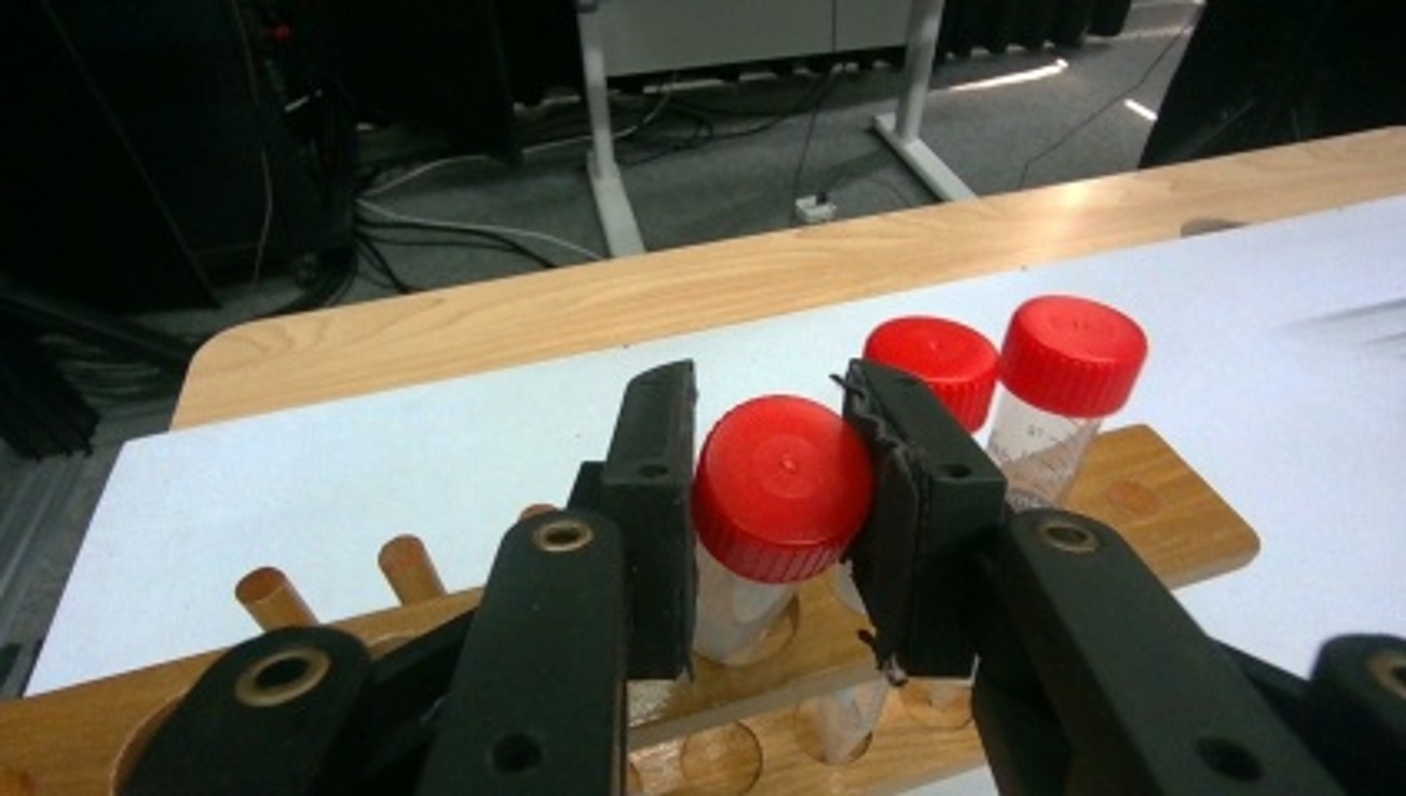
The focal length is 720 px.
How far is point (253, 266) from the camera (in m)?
1.249
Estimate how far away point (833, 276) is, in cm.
38.4
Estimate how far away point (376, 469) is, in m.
0.266
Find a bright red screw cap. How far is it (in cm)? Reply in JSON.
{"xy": [1076, 343], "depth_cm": 11.1}
